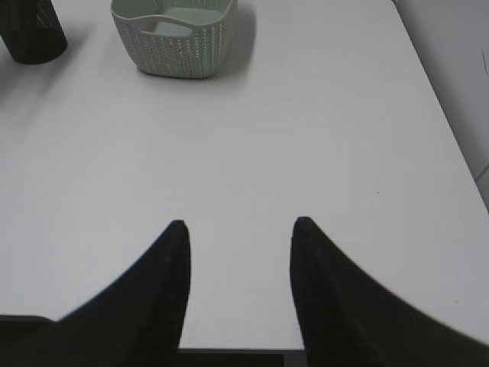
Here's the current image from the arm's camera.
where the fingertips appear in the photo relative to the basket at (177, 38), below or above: below
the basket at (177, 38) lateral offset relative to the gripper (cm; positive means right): -7.0
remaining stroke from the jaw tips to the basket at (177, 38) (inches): 14.8
